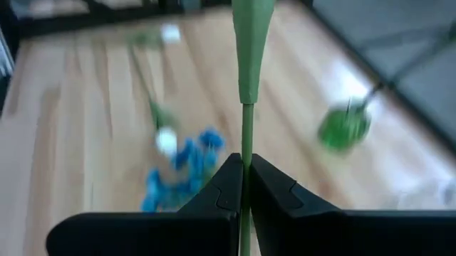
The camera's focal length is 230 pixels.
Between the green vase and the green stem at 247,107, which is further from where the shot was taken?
The green vase.

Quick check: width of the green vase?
83 mm.

